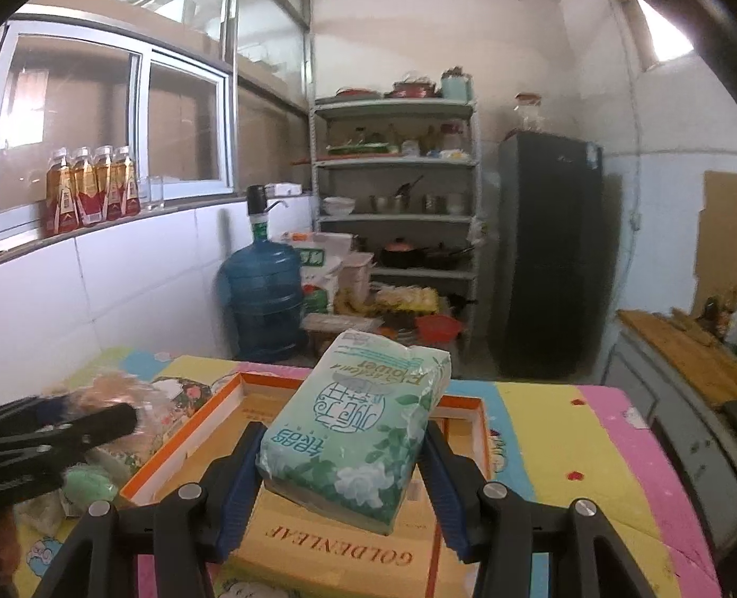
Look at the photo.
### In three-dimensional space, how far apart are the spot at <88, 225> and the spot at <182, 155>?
Roughly 56.8 cm in a straight line.

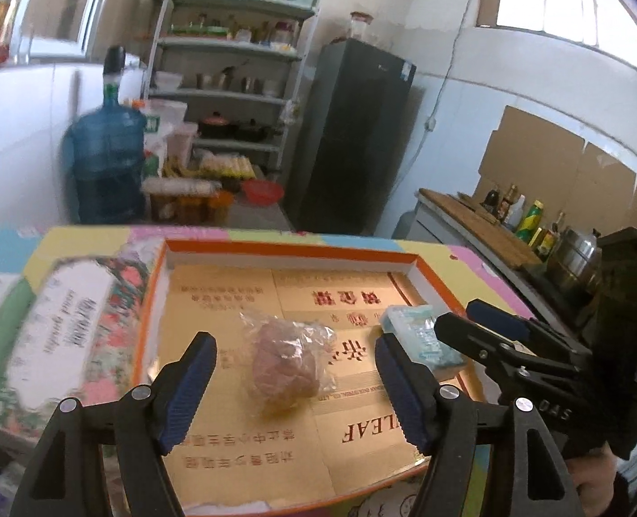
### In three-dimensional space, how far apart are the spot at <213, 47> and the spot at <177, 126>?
Roughly 87.9 cm in a straight line.

